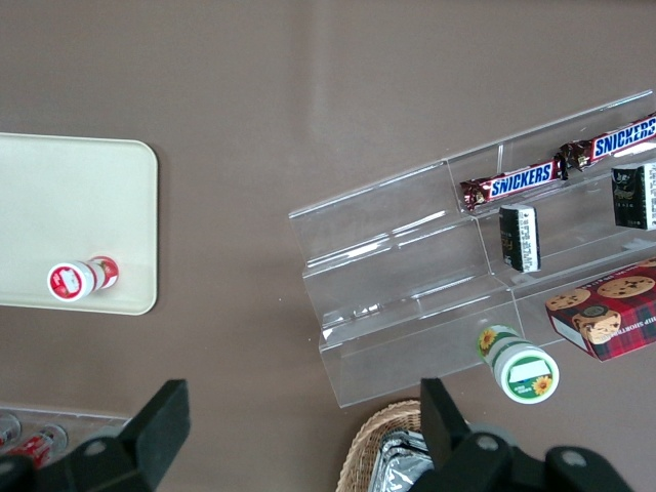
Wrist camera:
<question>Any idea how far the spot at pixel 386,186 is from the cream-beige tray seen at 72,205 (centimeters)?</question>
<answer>46.6 centimeters</answer>
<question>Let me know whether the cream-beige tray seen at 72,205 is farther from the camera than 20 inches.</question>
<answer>yep</answer>
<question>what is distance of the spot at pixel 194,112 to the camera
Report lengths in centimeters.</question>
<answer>57.8 centimeters</answer>
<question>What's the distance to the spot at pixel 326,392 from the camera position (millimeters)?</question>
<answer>630 millimeters</answer>
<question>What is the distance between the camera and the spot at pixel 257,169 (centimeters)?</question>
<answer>58.5 centimeters</answer>
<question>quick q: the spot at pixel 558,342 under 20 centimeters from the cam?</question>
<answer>nope</answer>
